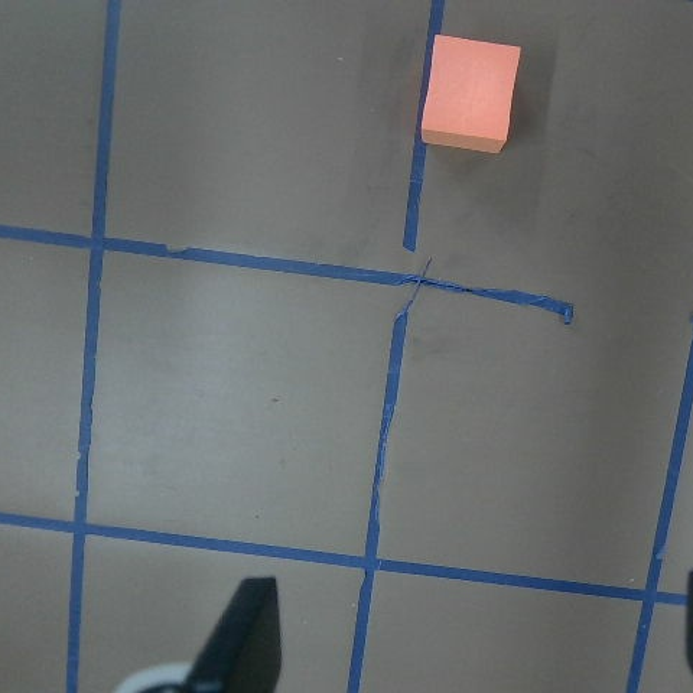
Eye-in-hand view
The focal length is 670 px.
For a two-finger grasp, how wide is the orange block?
Probably around 57 millimeters.

